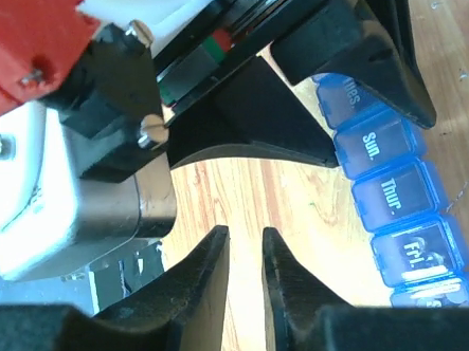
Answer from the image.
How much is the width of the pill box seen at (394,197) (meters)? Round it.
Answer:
0.03 meters
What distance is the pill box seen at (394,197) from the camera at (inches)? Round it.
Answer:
8 inches
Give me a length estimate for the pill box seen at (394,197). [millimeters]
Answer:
42 millimeters
